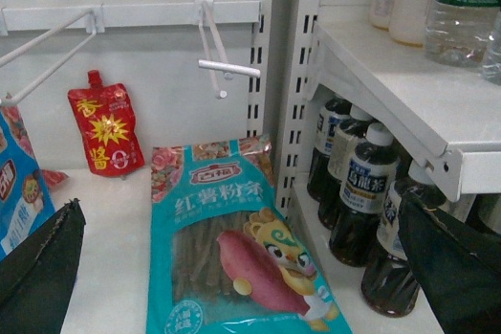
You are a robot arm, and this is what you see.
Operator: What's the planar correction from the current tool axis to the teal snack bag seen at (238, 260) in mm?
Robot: Shift 32 mm right and 268 mm down.
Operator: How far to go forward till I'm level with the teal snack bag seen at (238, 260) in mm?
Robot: It's 216 mm.
